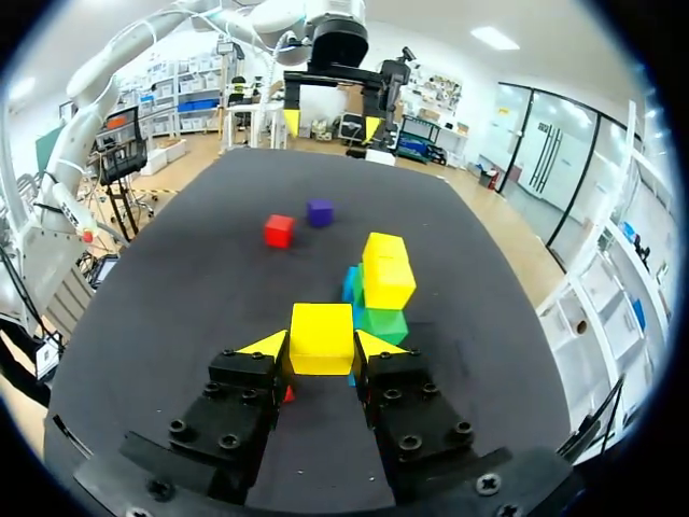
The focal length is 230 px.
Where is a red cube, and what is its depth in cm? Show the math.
Position in the image: (278, 226)
Endpoints: (275, 247), (281, 215)
Size in the image = √((281 − 275)² + (247 − 215)²) = 33 px
Physical size ≈ 4.3 cm
Depth = focal length × physical size ÷ size in the image = 230 × 4.3 ÷ 33 = 30.0 cm
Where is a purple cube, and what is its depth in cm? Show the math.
Position in the image: (319, 209)
Endpoints: (320, 199), (320, 226)
Size in the image = 226 − 199 = 27 px
Physical size ≈ 4.1 cm
Depth = focal length × physical size ÷ size in the image = 230 × 4.1 ÷ 27 = 34.9 cm
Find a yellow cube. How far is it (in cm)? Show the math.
Position in the image: (321, 331)
Endpoints: (289, 338), (352, 339)
Size in the image = √((352 − 289)² + (339 − 338)²) = 63 px
Physical size ≈ 2.9 cm
Depth = focal length × physical size ÷ size in the image = 230 × 2.9 ÷ 63 = 10.6 cm
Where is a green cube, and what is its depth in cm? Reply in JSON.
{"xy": [383, 323], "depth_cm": 16.4}
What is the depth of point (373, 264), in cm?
17.8
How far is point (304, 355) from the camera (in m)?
0.092
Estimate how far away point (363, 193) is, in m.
0.460
